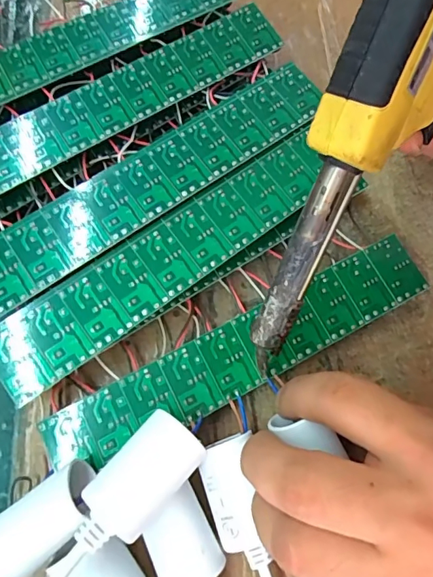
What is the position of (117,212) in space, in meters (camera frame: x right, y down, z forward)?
(-0.049, -0.040, 0.237)

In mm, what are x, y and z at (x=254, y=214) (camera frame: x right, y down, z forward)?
(21, -40, 240)

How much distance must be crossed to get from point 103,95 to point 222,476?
0.21m

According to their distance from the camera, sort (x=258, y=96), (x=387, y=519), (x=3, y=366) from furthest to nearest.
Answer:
(x=258, y=96) → (x=3, y=366) → (x=387, y=519)

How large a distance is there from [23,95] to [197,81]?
0.10 metres

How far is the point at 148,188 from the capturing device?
0.24m

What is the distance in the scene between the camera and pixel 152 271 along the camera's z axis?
23.4 centimetres

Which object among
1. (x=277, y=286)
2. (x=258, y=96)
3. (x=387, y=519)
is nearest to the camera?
(x=387, y=519)

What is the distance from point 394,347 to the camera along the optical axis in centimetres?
24.4

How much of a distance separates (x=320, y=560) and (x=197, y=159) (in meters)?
0.19

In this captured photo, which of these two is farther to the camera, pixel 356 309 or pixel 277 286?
pixel 356 309

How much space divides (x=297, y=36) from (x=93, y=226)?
19.9 cm

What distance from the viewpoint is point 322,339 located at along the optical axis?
23.3 centimetres

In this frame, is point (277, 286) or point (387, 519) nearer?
point (387, 519)

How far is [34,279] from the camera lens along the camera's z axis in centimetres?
23.0

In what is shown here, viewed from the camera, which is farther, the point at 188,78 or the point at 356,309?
the point at 188,78

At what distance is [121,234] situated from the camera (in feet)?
0.77

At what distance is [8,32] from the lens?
0.32m

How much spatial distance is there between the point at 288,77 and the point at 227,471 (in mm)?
211

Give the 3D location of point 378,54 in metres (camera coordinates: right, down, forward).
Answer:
(0.059, -0.085, 0.154)

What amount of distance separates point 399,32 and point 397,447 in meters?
0.15

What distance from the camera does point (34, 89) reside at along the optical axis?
0.26m

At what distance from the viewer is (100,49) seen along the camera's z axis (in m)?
0.27
